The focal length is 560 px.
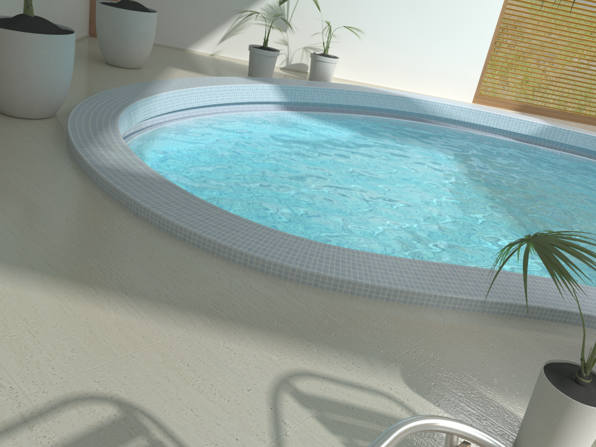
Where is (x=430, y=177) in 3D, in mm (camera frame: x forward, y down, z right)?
(5711, -471, 1350)

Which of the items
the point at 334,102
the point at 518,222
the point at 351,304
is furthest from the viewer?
the point at 334,102

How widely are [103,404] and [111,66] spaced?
5322 millimetres

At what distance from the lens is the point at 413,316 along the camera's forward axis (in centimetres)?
268

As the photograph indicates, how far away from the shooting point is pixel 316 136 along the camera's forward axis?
6301 mm

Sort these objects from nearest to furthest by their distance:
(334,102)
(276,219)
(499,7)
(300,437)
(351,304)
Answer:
1. (300,437)
2. (351,304)
3. (276,219)
4. (334,102)
5. (499,7)

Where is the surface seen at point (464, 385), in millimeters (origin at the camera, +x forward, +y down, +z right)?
(2271, 653, 674)

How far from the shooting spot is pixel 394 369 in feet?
7.47

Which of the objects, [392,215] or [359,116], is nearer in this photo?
[392,215]

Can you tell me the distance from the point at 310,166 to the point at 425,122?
3.45 m

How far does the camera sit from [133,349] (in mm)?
2096

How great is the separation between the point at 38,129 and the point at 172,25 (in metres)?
4.59

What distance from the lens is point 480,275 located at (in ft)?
9.97

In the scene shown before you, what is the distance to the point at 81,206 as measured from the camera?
308 centimetres

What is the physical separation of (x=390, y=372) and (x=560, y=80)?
14822 mm

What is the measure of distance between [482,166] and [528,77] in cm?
1026

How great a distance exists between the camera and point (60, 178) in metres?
3.36

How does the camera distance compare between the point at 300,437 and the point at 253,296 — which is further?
the point at 253,296

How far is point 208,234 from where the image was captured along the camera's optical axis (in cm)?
287

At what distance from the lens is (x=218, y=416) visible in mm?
1870

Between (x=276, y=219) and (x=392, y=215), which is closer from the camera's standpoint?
(x=276, y=219)

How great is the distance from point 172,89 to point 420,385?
426 cm

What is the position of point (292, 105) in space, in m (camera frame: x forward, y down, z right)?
(7.22, -1.51, -0.06)
